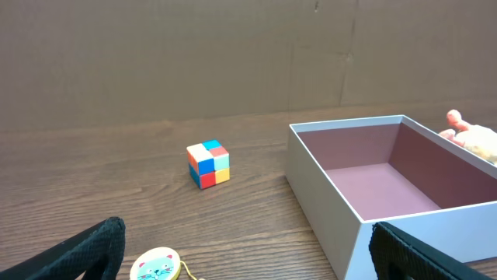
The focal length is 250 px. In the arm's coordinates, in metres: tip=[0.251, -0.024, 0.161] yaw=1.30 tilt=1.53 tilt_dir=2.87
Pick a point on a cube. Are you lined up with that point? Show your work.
Cube: pixel (207, 154)
Spot straight below the gripper: below the picture
Error right in the picture: about -0.059 m
Error up in the picture: about 0.248 m
Picture right, in the arm's axes = (cos(yaw), sin(yaw)) = (cos(1.30), sin(1.30)) = (0.267, 0.964)
Picture up, in the arm's axes = (-sin(yaw), cos(yaw)) = (-0.964, 0.267)
Move = error right * picture right + error up * picture up = -0.059 * (0.267, 0.964) + 0.248 * (-0.964, 0.267) = (-0.255, 0.009) m
New position = tip + move = (0.251, -0.024) + (-0.255, 0.009) = (-0.004, -0.015) m
Distance to move = sqrt((-0.255)^2 + 0.009^2) = 0.255 m
Lined up (within 0.02 m)? 0.255 >= 0.02, so no
